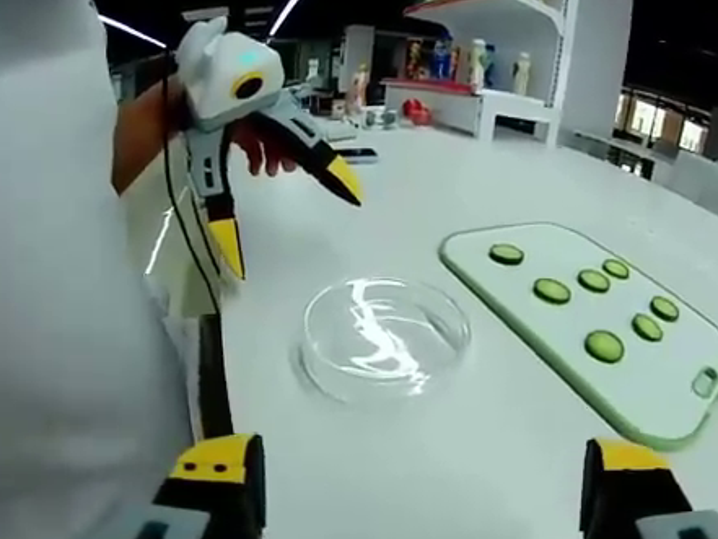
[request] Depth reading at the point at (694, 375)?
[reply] 0.155 m
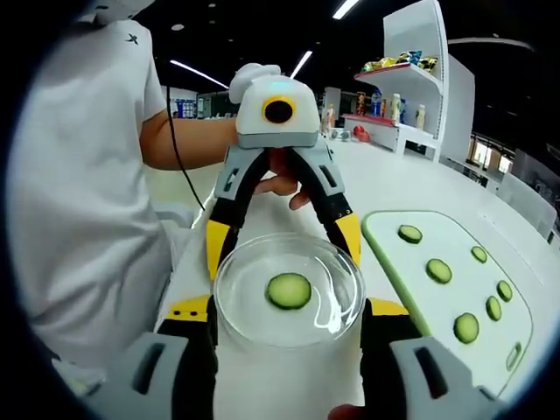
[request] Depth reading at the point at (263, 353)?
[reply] 0.088 m
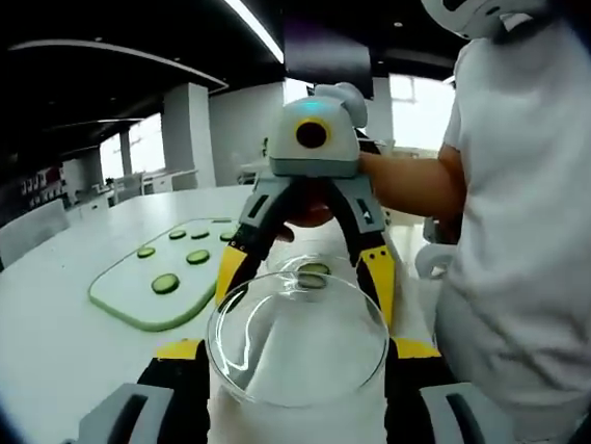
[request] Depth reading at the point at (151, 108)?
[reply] 4.141 m
